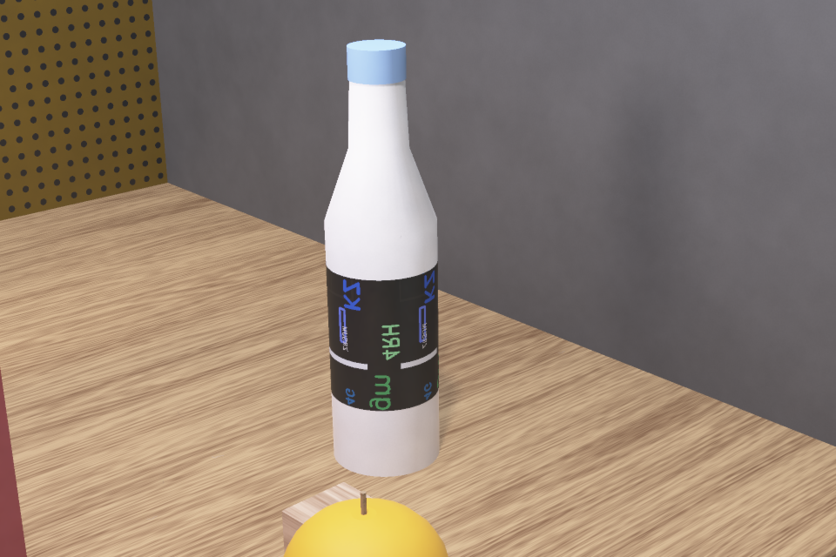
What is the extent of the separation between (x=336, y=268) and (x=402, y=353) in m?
0.057

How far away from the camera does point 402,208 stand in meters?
0.664

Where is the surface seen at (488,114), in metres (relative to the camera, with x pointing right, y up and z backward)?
(0.048, 0.112, -0.885)

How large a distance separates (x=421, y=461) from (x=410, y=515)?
166mm

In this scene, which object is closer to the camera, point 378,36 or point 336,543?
point 336,543

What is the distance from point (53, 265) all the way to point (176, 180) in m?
0.225

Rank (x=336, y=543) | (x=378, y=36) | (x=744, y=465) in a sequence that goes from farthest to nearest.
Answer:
(x=378, y=36)
(x=744, y=465)
(x=336, y=543)

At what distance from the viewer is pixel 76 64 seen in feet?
3.789

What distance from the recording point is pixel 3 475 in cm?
58.1

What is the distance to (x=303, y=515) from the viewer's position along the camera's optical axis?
626 mm

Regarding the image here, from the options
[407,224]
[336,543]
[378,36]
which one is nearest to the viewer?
[336,543]

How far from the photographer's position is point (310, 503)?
63.7 centimetres

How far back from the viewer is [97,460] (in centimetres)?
73.3

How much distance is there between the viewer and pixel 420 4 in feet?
2.989

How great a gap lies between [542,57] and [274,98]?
31.4 centimetres

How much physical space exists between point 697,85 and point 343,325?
0.249 meters

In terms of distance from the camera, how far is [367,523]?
53.7 centimetres

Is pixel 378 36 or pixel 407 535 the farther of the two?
pixel 378 36

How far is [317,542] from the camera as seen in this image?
53.4 cm

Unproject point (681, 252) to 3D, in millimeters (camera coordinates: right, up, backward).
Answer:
(159, 16, -786)

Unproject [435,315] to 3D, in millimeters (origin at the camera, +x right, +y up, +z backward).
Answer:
(10, -20, -700)

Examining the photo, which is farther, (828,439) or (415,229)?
(828,439)

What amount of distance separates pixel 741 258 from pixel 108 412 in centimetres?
38.8
